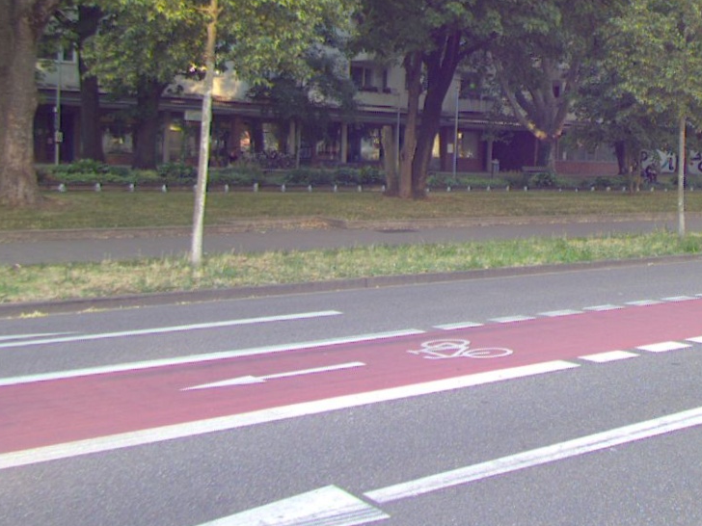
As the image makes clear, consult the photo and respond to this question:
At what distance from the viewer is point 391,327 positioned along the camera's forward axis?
9.11 m

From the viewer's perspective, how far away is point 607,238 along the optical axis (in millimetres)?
18169

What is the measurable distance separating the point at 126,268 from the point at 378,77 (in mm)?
52671

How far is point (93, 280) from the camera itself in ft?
38.3

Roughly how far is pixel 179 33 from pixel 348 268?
12.3ft

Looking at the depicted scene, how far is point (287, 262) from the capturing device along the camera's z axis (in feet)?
43.5

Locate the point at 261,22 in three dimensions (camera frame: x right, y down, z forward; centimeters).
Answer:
(-106, -281, 1161)

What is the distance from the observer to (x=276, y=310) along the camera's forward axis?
10248mm

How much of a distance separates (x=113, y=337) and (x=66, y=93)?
1810 inches

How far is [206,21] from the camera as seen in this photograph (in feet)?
41.2

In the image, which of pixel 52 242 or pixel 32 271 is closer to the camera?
pixel 32 271

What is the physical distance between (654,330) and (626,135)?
19208 millimetres

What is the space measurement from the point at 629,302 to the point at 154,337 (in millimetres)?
5129

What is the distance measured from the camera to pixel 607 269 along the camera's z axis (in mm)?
14194

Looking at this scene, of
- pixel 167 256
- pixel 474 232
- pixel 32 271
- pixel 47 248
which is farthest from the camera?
pixel 474 232

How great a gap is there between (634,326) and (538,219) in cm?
1309

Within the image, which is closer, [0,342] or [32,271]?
[0,342]

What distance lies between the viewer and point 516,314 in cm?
974

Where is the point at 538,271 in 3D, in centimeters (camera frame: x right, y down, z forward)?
(280, 12, 1408)

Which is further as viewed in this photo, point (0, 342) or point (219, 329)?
point (219, 329)

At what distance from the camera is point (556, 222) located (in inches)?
842

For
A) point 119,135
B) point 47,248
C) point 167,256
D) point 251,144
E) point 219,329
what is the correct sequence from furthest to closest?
point 251,144 > point 119,135 > point 47,248 > point 167,256 > point 219,329

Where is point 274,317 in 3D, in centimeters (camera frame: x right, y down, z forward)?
(-73, 51, 975)
